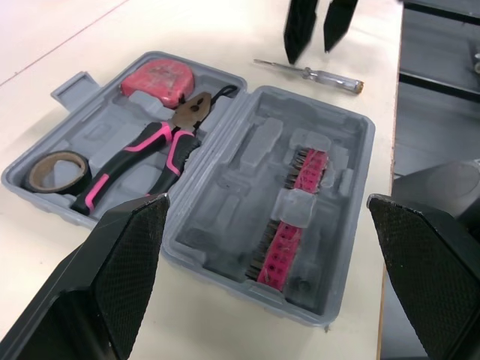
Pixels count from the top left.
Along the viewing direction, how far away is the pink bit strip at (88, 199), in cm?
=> 20.5
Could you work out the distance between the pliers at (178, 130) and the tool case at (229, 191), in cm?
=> 7.5
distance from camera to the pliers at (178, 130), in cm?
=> 26.0
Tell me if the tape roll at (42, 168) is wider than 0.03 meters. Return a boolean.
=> true
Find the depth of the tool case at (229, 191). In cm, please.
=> 23.0
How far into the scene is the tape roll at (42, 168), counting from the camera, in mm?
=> 226
